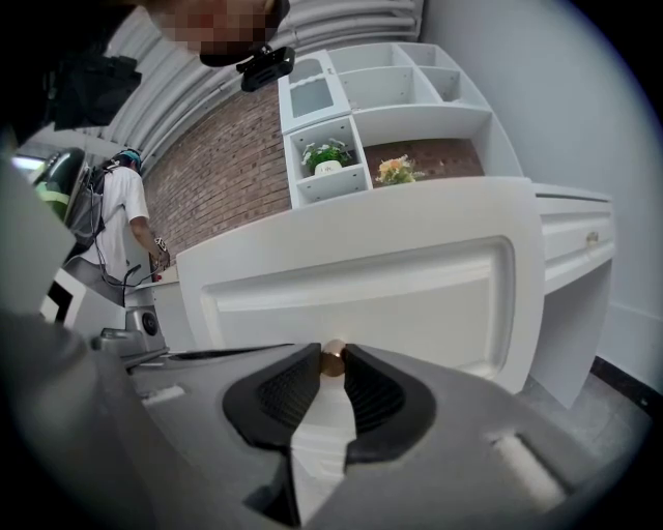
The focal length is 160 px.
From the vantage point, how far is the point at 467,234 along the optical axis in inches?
3.61

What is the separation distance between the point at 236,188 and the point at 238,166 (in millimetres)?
184

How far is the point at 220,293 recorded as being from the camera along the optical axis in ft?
0.449

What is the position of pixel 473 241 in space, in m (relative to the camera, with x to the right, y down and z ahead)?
(0.105, -0.018, 0.092)

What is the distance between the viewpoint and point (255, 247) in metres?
0.120

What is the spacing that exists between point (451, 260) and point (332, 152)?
641 mm

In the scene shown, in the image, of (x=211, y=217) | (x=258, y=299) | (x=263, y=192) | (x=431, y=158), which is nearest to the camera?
(x=258, y=299)

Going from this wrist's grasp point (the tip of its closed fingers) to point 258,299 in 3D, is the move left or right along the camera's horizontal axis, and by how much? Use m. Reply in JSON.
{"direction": "left", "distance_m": 0.056}

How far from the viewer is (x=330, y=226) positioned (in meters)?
0.108

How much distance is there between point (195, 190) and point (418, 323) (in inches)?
67.69

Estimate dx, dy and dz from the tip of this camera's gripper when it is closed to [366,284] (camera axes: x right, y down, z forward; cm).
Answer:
(3.1, -4.0, 0.3)

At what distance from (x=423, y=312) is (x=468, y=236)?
0.065 metres

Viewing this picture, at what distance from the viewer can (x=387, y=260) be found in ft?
0.345

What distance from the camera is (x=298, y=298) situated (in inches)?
4.62

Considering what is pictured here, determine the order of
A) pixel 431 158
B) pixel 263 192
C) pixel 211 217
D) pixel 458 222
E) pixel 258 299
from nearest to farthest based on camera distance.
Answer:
pixel 458 222 < pixel 258 299 < pixel 431 158 < pixel 263 192 < pixel 211 217

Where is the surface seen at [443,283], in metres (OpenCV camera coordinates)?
(0.081, 0.012, 0.099)

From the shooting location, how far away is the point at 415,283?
103 millimetres

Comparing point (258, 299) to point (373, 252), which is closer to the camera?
point (373, 252)

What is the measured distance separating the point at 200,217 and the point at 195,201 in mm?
191

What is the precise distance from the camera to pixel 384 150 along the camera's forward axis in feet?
2.429

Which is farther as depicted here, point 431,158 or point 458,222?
point 431,158

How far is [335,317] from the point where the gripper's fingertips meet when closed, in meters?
0.019

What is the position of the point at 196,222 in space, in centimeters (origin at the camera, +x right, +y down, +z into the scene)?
(-114.1, -37.4, 105.0)

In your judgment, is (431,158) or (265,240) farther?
(431,158)

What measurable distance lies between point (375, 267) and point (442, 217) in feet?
0.199

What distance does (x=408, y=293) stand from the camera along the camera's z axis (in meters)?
0.103
